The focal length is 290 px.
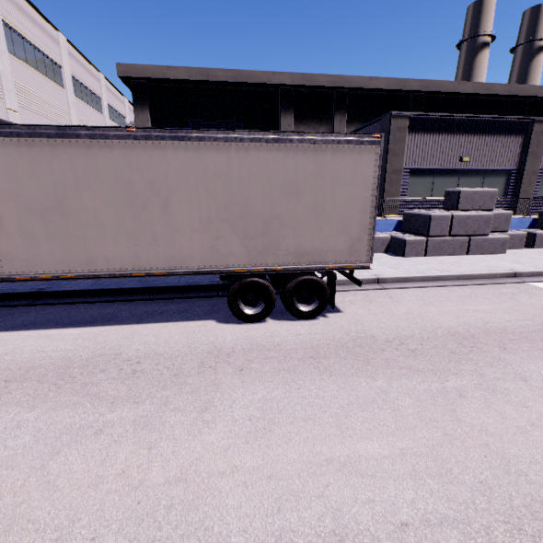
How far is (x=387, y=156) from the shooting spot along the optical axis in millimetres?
15023

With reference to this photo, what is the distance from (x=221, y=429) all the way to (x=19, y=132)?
19.7ft

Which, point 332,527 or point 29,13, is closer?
point 332,527

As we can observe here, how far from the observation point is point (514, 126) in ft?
52.1

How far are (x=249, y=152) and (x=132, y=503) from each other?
553 cm

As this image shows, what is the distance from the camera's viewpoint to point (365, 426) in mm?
3779

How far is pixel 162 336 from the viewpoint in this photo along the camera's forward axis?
6.10 metres

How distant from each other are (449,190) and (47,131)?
49.8ft

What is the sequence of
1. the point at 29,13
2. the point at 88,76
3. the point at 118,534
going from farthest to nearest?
the point at 88,76 → the point at 29,13 → the point at 118,534

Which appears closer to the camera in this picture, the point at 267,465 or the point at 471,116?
the point at 267,465

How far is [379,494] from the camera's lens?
2926mm

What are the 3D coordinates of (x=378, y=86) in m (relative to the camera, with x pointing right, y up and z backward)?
(7.62, 13.18, -21.21)

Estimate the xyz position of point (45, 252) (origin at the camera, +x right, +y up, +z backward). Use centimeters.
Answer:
(-441, 37, -564)

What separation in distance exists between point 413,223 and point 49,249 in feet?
43.9

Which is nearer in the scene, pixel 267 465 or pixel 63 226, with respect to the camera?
pixel 267 465

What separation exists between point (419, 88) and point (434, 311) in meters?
21.2

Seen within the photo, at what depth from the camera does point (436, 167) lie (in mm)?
15778

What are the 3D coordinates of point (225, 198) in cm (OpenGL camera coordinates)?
(-93, 148, -593)

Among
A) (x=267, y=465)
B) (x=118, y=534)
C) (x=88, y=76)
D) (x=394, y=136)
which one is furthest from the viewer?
(x=88, y=76)

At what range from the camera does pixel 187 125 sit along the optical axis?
68.0ft

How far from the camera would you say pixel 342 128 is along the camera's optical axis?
22.0 m

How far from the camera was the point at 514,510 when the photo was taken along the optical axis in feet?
9.21

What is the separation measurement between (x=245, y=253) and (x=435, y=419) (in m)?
4.28
